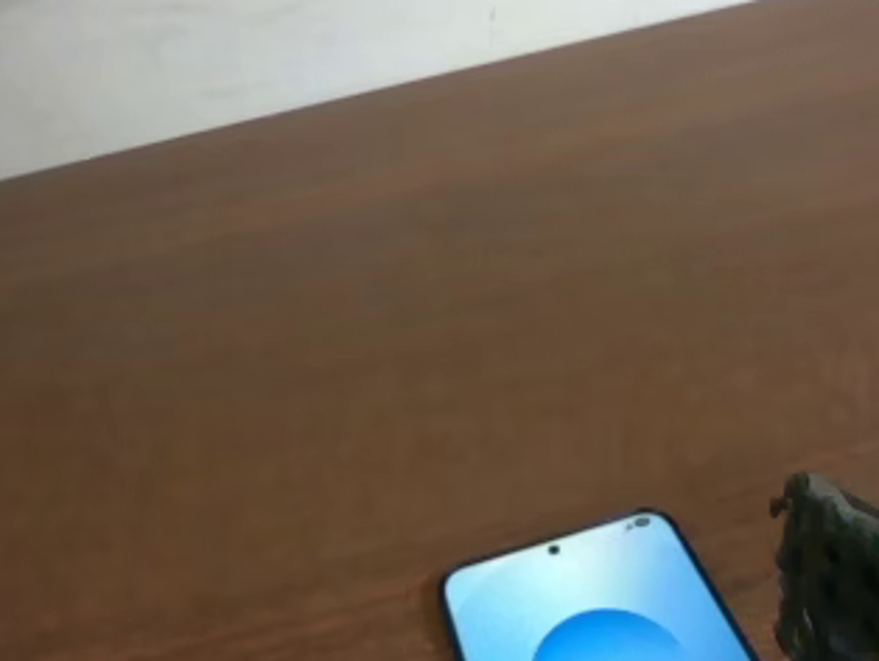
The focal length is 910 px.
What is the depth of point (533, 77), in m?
0.590
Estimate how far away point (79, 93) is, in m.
0.598
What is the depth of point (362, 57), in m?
0.607
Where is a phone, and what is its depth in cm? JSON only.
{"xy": [597, 637], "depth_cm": 25.2}
